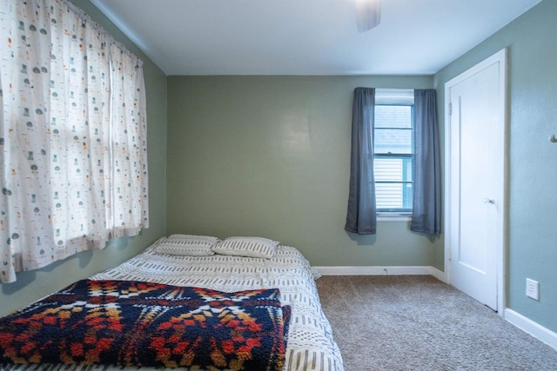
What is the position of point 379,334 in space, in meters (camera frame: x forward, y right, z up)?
(1.91, 0.75, -1.12)

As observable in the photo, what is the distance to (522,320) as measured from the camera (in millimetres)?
1978

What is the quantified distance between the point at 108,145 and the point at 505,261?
3339mm

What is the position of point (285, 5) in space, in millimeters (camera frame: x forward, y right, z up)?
(1888, 48, 1330)

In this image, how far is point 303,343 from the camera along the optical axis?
42.7 inches

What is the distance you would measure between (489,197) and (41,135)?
3.35m

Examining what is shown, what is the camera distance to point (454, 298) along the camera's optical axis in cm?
251

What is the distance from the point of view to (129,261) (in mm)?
2244

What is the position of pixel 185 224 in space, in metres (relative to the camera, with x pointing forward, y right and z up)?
(3.16, -1.14, -0.48)

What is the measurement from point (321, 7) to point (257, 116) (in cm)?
146

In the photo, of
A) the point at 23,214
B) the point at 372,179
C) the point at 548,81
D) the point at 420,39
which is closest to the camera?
the point at 23,214

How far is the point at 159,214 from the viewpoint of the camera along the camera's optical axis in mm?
3023

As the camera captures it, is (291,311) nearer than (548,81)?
Yes

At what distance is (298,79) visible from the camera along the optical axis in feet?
10.3

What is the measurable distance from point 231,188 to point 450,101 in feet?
8.90

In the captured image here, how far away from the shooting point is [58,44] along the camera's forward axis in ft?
4.87

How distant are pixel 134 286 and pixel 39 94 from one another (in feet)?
3.87

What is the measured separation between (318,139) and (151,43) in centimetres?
201

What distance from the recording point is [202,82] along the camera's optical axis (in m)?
3.17

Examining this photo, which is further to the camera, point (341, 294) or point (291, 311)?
point (341, 294)

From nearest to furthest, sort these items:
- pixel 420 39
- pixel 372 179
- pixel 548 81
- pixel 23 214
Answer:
pixel 23 214, pixel 548 81, pixel 420 39, pixel 372 179

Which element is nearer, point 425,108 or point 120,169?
point 120,169

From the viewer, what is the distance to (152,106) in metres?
2.84
